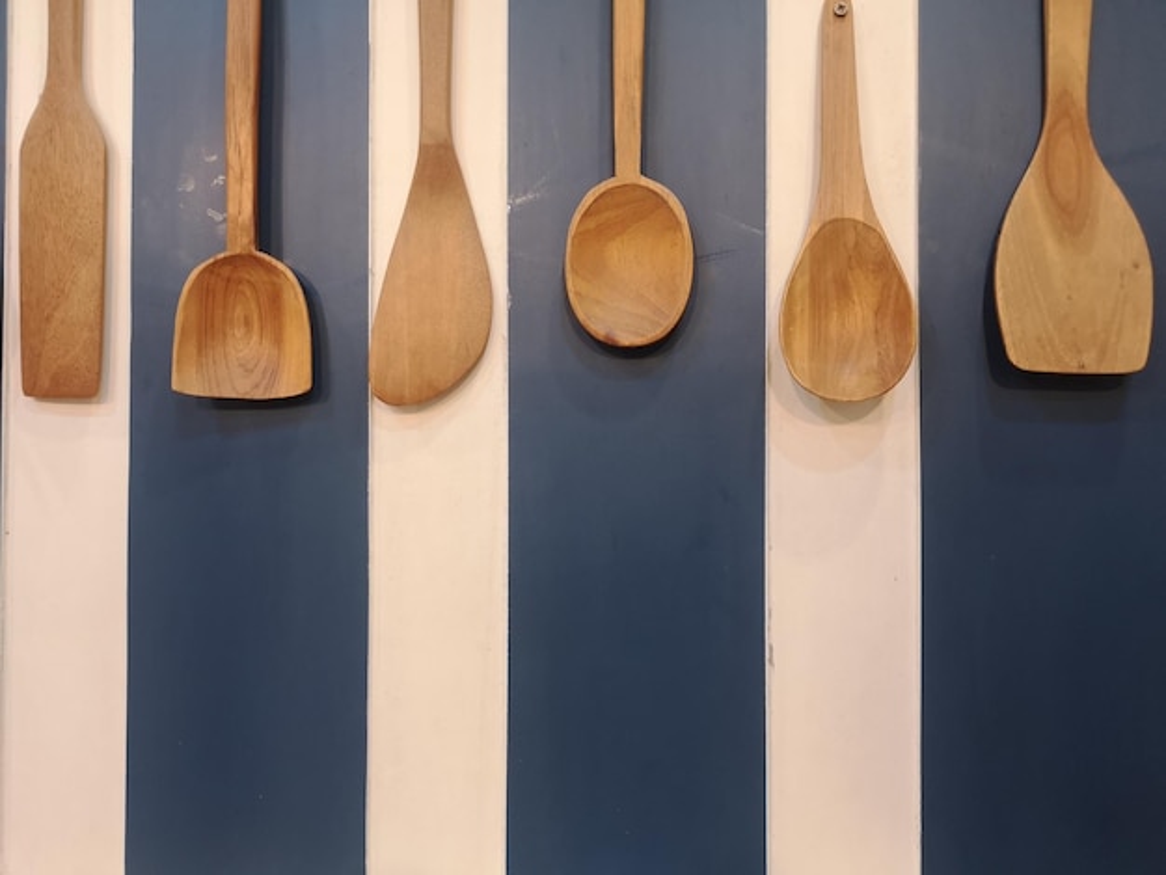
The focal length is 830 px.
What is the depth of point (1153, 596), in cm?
41.5
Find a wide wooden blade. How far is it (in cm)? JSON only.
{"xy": [431, 289], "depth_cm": 41.9}
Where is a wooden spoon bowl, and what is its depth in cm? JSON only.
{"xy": [848, 313], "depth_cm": 41.1}
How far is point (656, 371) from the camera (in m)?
0.42
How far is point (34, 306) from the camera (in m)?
0.43
